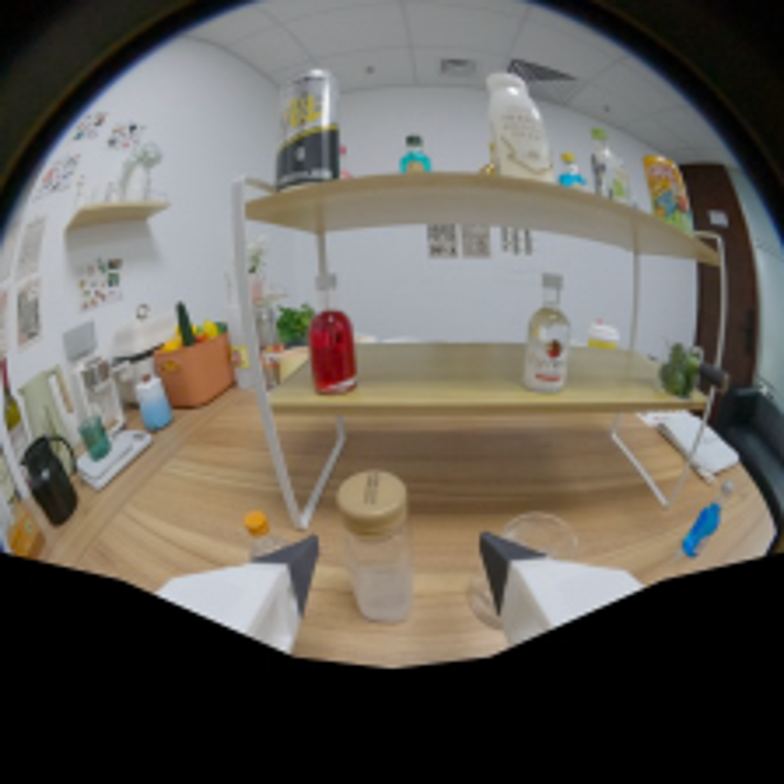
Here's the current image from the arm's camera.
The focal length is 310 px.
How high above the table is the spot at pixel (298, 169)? 34.9 cm
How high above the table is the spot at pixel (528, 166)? 35.2 cm
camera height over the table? 25.9 cm
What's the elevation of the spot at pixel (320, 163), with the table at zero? 35.3 cm
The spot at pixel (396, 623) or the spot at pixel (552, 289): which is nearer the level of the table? the spot at pixel (396, 623)
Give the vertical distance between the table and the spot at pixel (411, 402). 16.0 cm
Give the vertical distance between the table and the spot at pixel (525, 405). 15.8 cm
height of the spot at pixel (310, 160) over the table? 35.6 cm
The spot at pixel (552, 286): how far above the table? 25.0 cm
